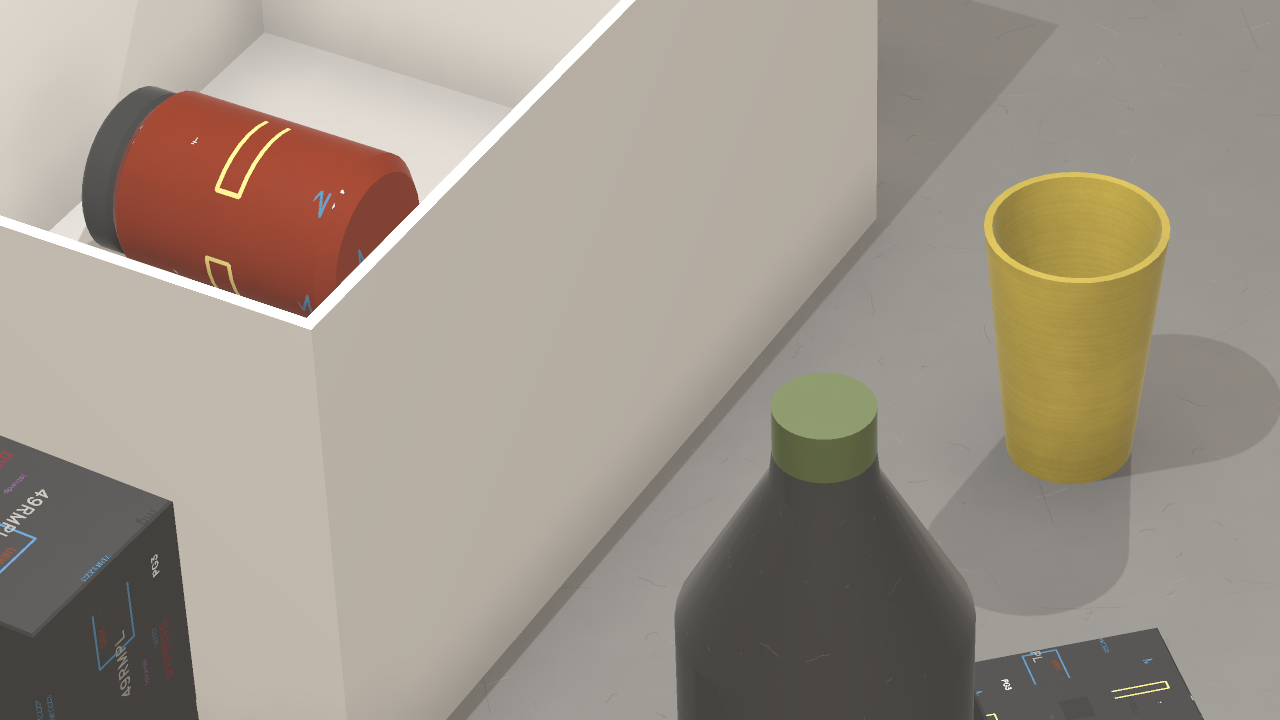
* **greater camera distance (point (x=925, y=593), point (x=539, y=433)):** point (x=539, y=433)
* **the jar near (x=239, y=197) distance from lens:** 1.80 m
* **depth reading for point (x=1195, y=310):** 1.83 m
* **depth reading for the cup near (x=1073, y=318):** 1.69 m
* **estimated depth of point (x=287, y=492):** 1.53 m
